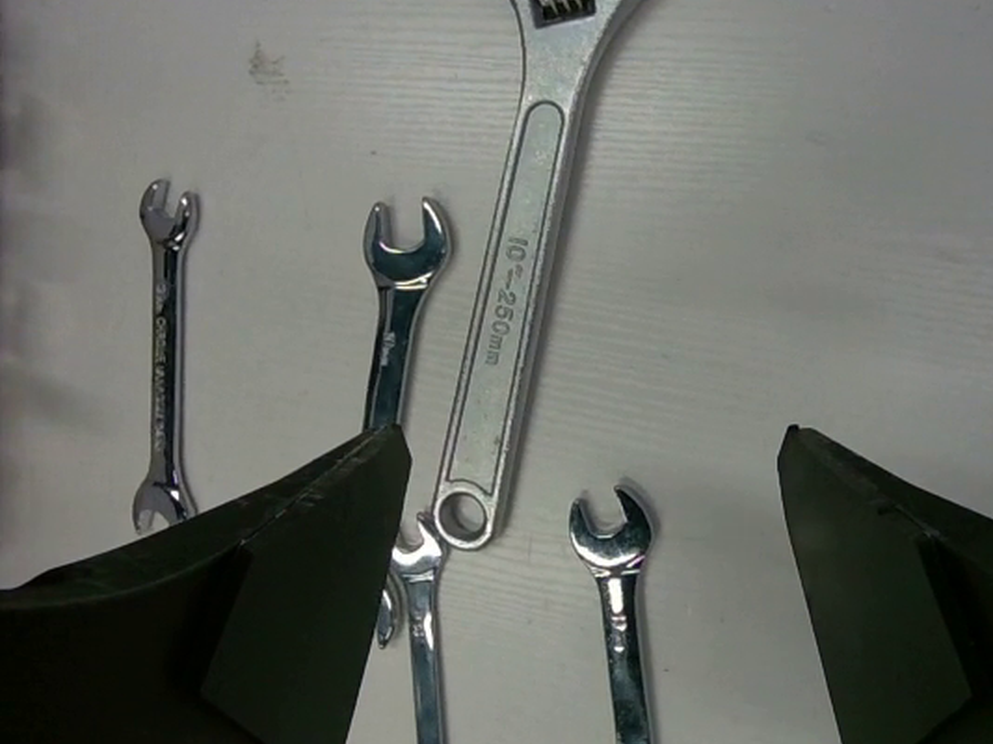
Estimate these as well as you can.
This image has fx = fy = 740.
Question: Compute the distance between the fingertips and the small wrench at column 614, row 557.
Answer: Approx. 114 mm

